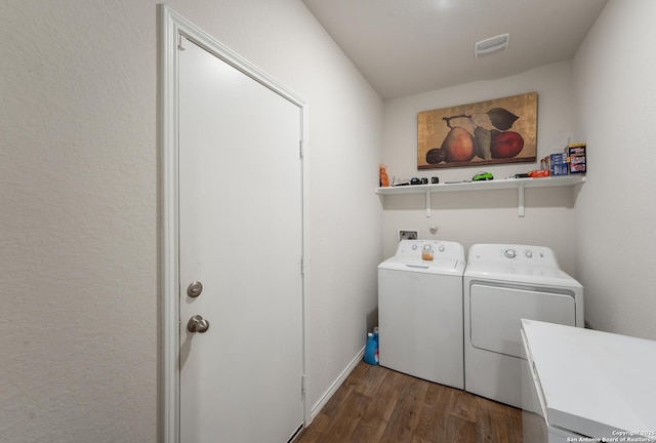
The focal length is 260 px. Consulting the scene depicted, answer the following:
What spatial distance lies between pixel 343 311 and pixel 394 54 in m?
2.15

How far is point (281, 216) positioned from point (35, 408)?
1.05m

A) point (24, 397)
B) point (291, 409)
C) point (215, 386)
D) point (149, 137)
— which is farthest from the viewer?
point (291, 409)

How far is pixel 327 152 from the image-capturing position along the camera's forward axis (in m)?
1.87

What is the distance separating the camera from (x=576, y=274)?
7.01ft

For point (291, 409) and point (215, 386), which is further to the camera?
point (291, 409)

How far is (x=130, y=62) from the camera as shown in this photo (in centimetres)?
81

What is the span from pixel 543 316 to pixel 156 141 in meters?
2.35

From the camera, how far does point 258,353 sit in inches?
50.6

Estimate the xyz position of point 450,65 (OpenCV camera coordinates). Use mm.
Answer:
(1076, -1373, 2254)

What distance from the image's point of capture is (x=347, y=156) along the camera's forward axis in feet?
7.09

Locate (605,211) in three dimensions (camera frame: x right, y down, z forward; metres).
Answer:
(1.75, -0.06, 1.62)

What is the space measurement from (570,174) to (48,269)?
291 cm

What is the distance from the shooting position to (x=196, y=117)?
38.9 inches

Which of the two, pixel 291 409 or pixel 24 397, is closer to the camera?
pixel 24 397

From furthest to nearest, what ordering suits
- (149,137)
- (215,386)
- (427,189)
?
(427,189), (215,386), (149,137)

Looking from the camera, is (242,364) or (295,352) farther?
(295,352)

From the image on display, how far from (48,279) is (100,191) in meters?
0.26

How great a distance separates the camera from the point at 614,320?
1.52 meters

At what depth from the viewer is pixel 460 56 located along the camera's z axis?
2.14 metres

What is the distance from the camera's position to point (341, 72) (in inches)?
81.5

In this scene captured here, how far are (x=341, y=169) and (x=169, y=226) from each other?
1.41 m

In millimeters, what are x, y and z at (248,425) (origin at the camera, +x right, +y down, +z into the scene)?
(-378, 967, 1220)
